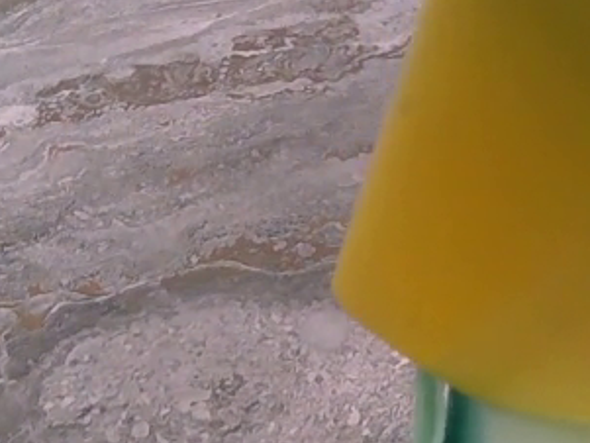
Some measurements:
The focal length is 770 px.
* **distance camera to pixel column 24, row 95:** 27.5cm
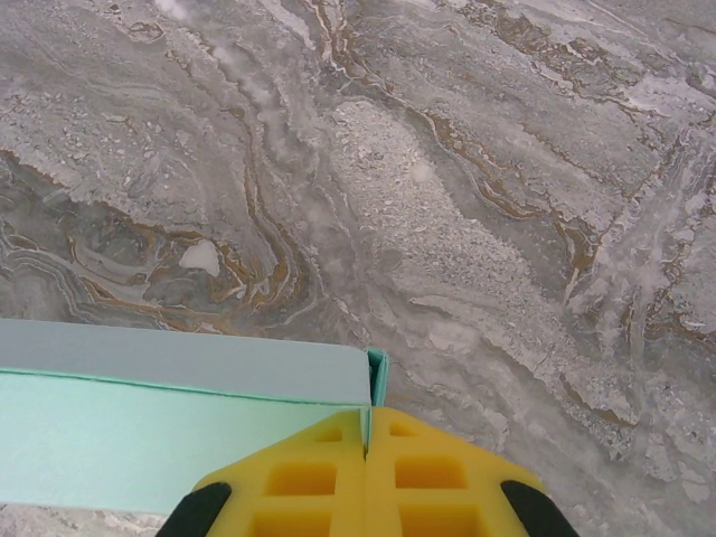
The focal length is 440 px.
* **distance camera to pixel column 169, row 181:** 23.9cm
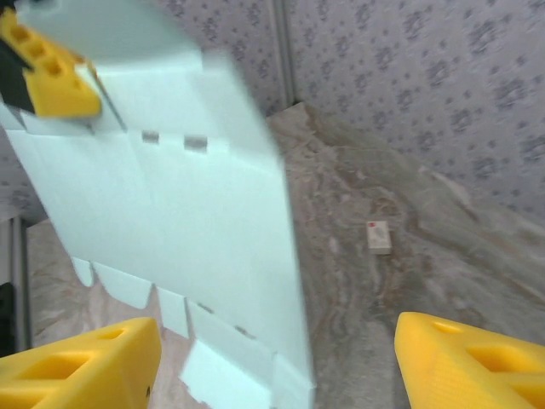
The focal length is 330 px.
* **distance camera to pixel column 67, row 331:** 48.7cm
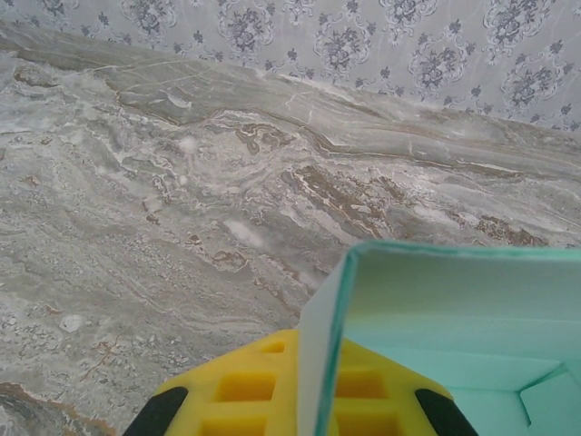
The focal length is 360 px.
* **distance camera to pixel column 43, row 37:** 40.4cm
